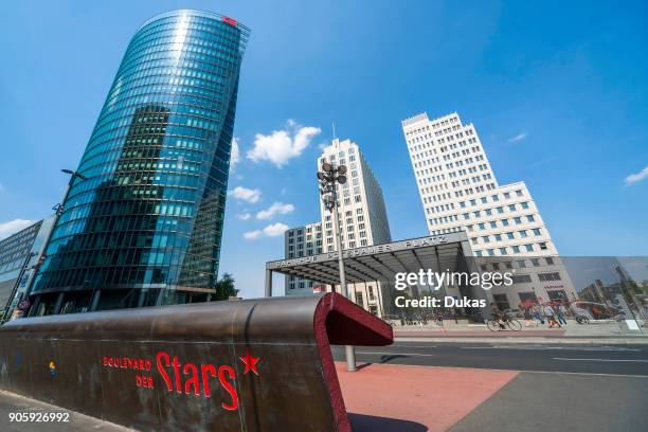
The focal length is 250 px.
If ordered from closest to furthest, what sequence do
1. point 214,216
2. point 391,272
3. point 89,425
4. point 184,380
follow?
point 184,380 → point 89,425 → point 391,272 → point 214,216

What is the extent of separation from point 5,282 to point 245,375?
348 feet

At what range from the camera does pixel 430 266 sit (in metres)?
33.1

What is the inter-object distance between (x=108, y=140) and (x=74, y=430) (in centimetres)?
7225

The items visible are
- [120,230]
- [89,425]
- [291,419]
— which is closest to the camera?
[291,419]

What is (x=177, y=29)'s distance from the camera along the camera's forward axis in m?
71.7

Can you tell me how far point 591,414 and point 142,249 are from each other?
5750 centimetres

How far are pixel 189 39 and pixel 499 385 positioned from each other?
9437 cm

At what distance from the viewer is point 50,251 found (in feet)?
166

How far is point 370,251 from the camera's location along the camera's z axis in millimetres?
22172

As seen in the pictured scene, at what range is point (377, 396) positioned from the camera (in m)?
6.72

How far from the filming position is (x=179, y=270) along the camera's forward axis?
47.8 metres

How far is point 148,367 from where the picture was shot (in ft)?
14.2

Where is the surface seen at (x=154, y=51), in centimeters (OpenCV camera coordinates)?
(-4644, -4499, 6756)

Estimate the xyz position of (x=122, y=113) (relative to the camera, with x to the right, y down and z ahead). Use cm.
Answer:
(-4842, -2453, 5934)

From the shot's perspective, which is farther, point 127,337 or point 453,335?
point 453,335

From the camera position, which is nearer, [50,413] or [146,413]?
[146,413]

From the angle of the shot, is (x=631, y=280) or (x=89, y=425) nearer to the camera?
(x=89, y=425)

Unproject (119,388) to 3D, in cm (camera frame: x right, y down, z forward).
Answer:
(-395, 332, 477)

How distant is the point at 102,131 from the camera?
194 ft

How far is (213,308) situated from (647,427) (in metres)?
7.47

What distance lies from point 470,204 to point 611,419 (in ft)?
240

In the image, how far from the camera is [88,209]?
1991 inches
